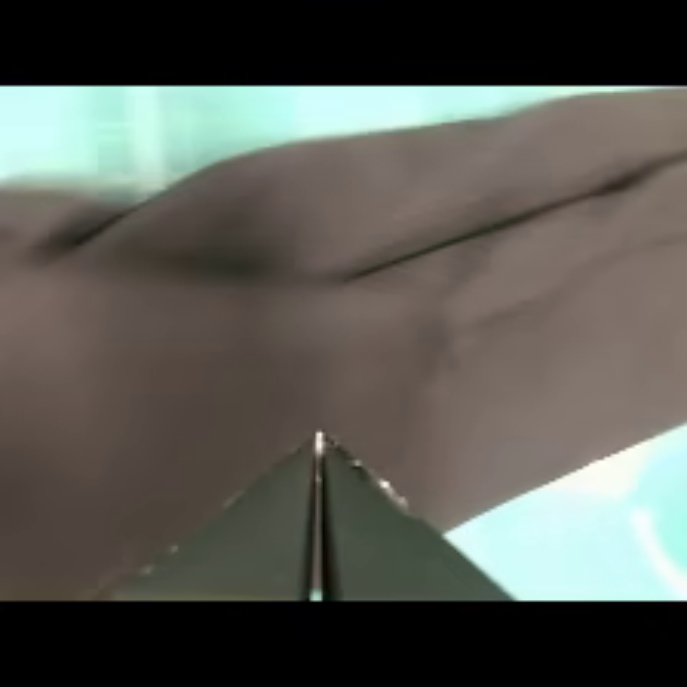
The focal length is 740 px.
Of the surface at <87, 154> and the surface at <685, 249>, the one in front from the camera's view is the surface at <87, 154>.
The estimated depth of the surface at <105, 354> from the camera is 0.261 metres.
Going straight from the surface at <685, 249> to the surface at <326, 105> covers 0.180 metres.
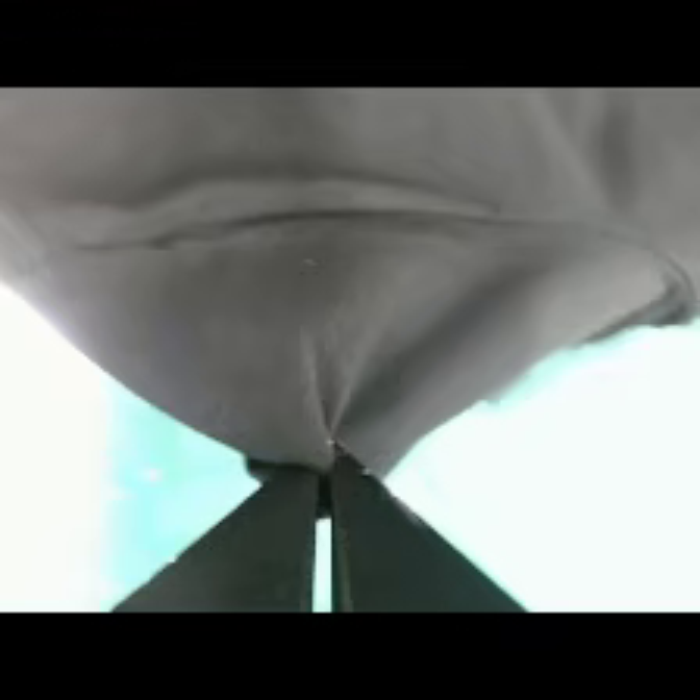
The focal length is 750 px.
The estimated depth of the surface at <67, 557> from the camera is 0.327 metres.
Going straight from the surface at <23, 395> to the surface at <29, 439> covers 0.019 metres.
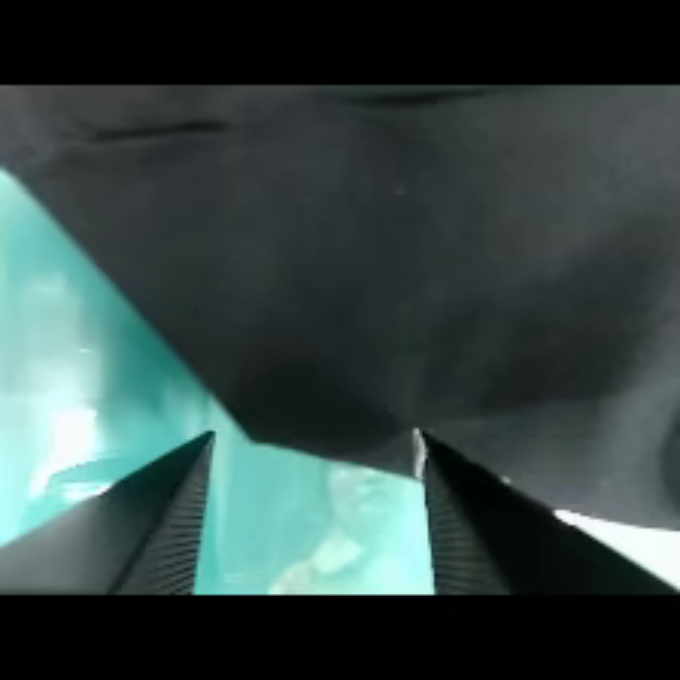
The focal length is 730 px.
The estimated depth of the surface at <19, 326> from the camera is 0.175 metres.
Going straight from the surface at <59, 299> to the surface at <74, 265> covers 0.010 metres.
